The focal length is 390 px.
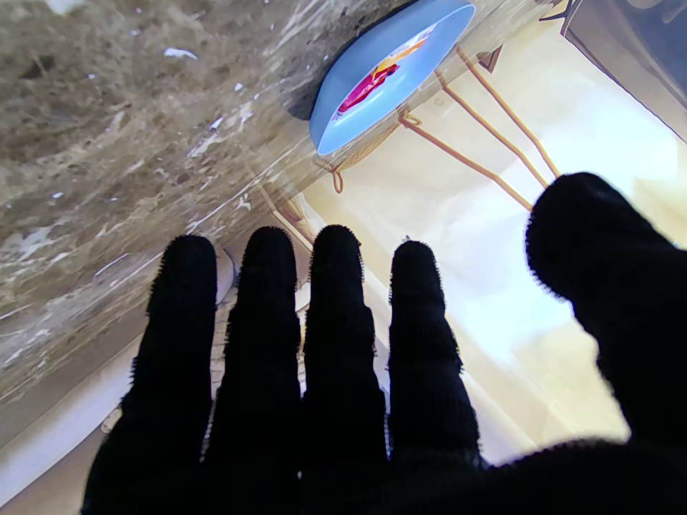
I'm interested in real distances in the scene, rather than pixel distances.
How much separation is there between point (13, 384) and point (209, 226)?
0.792ft

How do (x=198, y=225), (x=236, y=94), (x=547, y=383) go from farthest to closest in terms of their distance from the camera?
1. (x=547, y=383)
2. (x=198, y=225)
3. (x=236, y=94)

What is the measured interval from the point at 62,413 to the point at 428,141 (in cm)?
60.5

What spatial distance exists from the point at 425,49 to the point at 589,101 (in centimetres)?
53.2

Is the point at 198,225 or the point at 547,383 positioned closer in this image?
the point at 198,225

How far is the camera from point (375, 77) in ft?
0.940

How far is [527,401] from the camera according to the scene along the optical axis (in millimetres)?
536

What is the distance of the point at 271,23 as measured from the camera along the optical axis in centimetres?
15.7

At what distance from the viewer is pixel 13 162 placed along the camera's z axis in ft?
0.397

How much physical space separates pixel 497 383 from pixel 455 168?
31.5 cm

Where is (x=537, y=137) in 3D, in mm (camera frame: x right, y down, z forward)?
(312, -195, 646)

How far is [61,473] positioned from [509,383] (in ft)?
1.863

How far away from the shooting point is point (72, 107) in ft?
0.392

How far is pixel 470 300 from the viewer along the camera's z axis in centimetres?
56.1

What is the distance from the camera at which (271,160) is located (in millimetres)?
320

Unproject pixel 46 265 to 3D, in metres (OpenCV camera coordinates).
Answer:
(-0.158, 0.004, 0.199)

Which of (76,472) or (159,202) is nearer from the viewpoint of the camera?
(159,202)

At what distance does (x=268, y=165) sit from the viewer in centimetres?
32.6

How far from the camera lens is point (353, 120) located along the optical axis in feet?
1.089

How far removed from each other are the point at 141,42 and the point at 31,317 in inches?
8.66

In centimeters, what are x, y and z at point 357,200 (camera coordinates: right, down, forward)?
(1.9, -8.4, 57.4)

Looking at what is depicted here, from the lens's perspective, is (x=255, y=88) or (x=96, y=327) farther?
(x=96, y=327)

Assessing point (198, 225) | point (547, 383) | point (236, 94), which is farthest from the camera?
point (547, 383)
